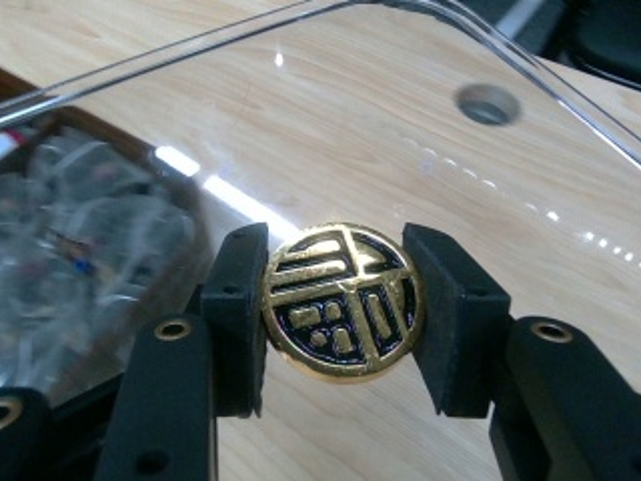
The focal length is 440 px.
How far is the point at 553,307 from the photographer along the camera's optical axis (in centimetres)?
24.9

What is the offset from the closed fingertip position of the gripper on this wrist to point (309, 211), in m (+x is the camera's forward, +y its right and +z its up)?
(0.164, -0.009, 0.025)

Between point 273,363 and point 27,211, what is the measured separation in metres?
0.15

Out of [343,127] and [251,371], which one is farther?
[343,127]

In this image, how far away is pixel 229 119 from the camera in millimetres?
320

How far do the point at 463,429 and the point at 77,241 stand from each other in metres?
0.20

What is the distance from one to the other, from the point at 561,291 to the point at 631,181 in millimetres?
112

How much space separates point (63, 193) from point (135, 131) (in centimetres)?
10.7

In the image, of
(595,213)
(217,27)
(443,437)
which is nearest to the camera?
(443,437)

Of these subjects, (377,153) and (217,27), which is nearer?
(377,153)

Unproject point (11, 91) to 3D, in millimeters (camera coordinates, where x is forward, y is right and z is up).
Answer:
(244, -183, 88)

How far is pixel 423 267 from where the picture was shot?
90 mm

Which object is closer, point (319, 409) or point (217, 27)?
point (319, 409)

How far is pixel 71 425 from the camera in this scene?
0.06 m

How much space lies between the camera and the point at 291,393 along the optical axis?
0.21m

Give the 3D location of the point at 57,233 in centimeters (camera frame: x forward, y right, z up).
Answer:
(19.2, -12.1, 0.3)

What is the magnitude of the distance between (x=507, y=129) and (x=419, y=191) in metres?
0.10

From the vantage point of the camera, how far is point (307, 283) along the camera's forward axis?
9.0 centimetres

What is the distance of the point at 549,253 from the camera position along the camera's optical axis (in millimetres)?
269

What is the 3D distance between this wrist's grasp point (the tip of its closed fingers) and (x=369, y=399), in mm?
126

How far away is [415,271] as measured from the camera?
91 millimetres

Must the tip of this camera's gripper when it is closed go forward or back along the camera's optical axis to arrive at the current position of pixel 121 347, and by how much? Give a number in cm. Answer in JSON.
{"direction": "forward", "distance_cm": 5.7}

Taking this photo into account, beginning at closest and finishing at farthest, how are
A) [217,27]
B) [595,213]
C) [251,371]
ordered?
[251,371]
[595,213]
[217,27]

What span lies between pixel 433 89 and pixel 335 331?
312 millimetres

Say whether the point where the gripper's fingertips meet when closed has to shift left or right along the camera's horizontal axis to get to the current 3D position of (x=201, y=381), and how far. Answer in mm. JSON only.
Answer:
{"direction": "left", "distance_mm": 17}

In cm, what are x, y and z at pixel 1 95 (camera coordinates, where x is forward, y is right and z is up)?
(25.3, -19.6, 8.9)

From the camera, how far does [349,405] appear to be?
213 millimetres
